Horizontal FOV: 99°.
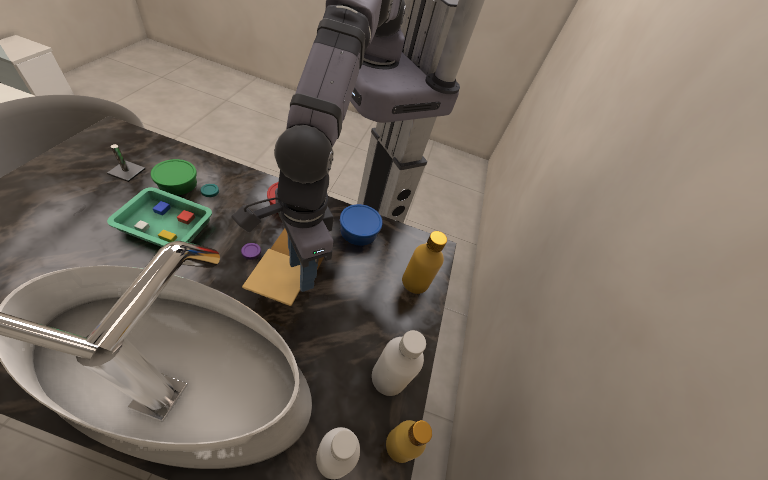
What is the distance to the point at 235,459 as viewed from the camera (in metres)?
0.48

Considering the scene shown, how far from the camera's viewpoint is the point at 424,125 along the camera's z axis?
3.293 ft

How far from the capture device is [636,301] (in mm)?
642

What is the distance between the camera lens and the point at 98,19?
227.2cm

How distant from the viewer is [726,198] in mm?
537

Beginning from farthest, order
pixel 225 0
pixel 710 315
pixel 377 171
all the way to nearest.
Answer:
pixel 225 0, pixel 377 171, pixel 710 315

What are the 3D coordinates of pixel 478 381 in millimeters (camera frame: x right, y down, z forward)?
(354, 530, 1243)

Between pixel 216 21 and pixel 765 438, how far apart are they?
3189mm

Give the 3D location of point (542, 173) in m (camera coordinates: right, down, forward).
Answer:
(0.655, -0.275, 1.370)

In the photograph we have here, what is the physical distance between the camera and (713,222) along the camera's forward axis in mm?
544

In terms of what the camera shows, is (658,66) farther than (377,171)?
No

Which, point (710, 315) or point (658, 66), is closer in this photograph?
point (710, 315)

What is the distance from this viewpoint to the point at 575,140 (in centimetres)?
117.4

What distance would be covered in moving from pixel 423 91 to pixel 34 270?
876 mm

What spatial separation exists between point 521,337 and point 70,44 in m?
3.15

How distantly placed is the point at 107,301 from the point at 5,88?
1832mm

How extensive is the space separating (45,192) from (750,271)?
50.83 inches

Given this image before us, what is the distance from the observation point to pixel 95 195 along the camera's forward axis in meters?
0.75

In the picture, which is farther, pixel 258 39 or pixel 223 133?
pixel 258 39

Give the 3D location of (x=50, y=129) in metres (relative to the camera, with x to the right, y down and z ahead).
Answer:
(-1.357, -0.449, 1.349)

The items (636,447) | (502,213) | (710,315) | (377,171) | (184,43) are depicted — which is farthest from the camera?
(184,43)

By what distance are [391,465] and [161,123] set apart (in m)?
2.36

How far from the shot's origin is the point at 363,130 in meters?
2.49
